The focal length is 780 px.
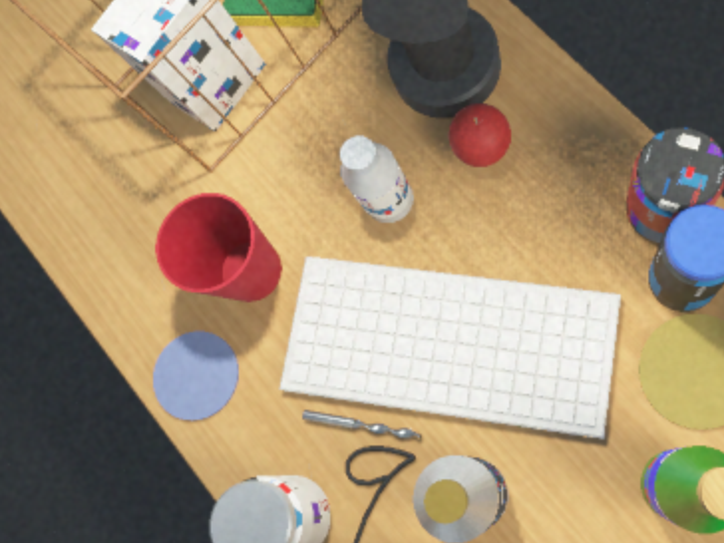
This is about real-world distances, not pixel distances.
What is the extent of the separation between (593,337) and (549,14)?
110.8 centimetres

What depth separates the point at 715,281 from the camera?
56.7 centimetres

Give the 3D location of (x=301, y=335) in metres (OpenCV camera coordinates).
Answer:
(-0.056, 0.060, 0.742)

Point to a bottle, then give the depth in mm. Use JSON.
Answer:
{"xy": [460, 498], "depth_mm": 533}

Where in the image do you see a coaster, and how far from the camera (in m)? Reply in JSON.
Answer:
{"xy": [699, 370], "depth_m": 0.652}

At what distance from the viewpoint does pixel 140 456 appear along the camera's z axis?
5.190 ft

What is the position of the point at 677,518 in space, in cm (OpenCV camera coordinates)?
(21.3, 16.8, 50.1)

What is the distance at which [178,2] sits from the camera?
0.708 m

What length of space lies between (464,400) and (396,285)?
4.95 inches

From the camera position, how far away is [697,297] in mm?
607

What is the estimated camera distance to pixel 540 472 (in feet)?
2.201

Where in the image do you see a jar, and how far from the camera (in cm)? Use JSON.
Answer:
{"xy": [269, 522], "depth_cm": 62.0}

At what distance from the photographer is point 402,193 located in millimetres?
726

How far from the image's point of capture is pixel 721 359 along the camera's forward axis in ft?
2.131

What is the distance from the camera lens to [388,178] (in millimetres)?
685

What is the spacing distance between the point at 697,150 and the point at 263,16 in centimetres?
46.9
